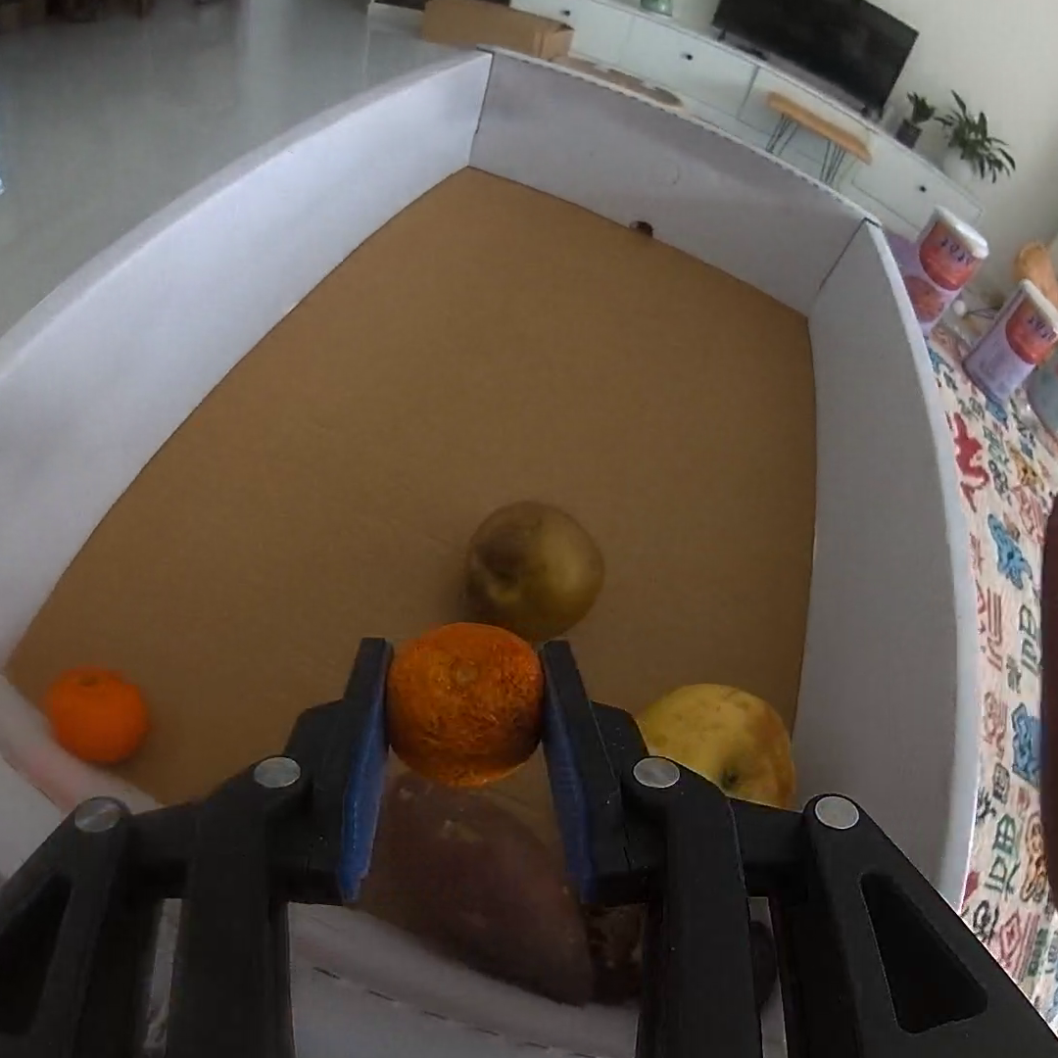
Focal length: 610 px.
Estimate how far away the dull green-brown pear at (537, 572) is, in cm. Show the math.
True size ≈ 4.5 cm
Edge pixels: (468, 545), (598, 596)
Apparent size = sqrt((598 - 468)^2 + (596 - 545)^2) = 140 px
Depth = focal length * true size / apparent size = 610 * 4.5 / 140 = 19.6 cm
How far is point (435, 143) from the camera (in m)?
0.34
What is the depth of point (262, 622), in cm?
20.0
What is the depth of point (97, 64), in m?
1.87
